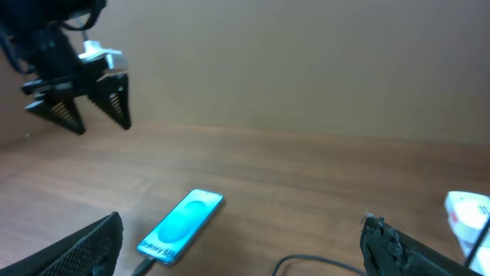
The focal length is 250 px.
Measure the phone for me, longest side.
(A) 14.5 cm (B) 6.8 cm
A
